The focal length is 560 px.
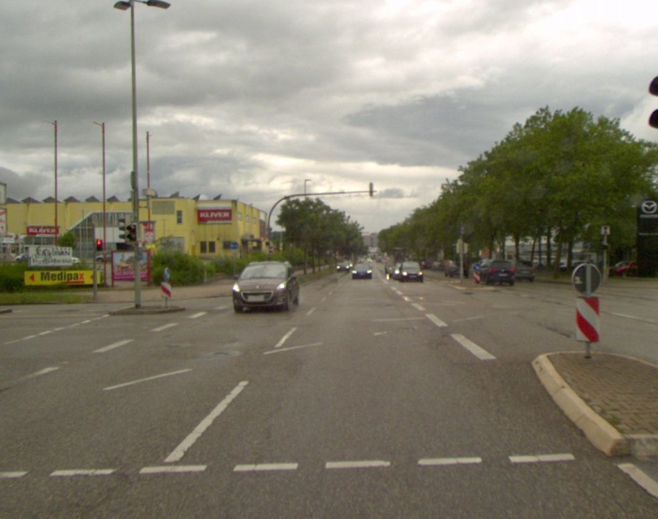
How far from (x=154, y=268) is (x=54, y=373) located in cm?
2742

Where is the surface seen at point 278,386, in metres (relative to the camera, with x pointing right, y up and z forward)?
(-0.64, -1.73, 7.65)

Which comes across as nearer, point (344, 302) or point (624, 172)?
point (344, 302)

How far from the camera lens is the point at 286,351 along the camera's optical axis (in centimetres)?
1066

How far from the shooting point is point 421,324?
13905 millimetres

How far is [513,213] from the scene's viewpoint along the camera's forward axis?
41.4 metres

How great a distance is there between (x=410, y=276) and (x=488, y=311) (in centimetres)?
2364

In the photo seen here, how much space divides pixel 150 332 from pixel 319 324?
4.28m

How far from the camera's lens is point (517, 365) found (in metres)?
8.31

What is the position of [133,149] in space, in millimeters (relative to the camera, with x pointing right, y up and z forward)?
(-6172, 3502, 18494)

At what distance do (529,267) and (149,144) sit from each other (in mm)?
27141

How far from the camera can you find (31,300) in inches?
1034

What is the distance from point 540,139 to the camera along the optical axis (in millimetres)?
43111

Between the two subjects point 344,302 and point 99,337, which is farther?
point 344,302

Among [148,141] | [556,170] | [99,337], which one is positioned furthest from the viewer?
[556,170]

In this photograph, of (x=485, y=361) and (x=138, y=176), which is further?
(x=138, y=176)

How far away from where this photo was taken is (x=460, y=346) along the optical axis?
10291 mm

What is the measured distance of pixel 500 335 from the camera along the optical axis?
11.5m

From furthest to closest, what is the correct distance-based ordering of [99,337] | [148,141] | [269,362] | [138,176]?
[148,141] → [138,176] → [99,337] → [269,362]

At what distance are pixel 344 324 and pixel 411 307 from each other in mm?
4943

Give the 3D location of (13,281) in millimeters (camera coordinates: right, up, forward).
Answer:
(-15479, -1130, 28774)

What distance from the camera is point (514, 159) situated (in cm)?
4340

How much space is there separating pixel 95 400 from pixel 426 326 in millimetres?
8196
